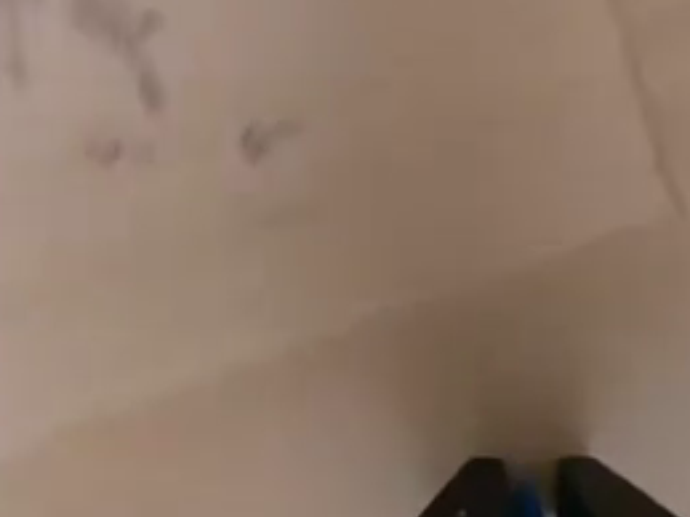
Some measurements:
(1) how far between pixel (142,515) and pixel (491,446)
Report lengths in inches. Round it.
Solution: around 2 inches
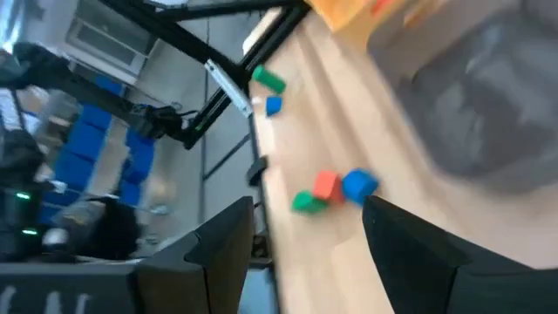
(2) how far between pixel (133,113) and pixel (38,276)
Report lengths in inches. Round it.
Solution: around 28 inches
